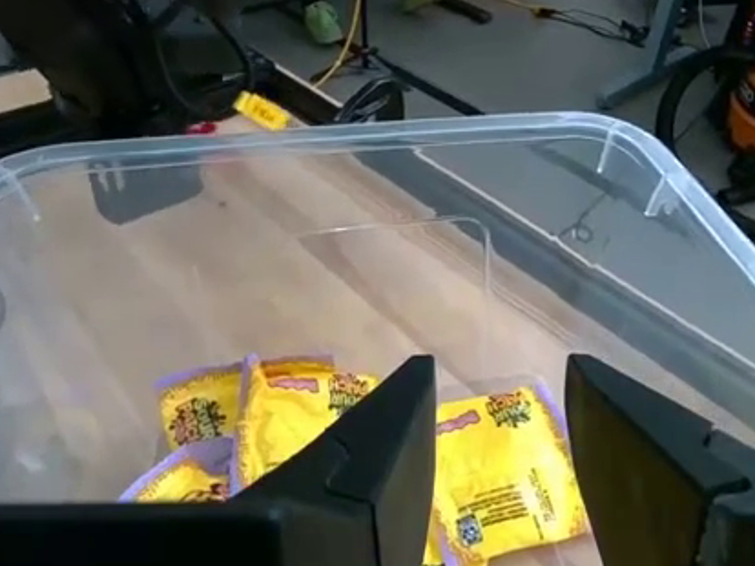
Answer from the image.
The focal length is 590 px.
From the wrist cam's viewpoint, getting the tool on the packet at <507, 503> means going down.
The distance between the camera and the packet at <507, 503> comes out to 267 mm.
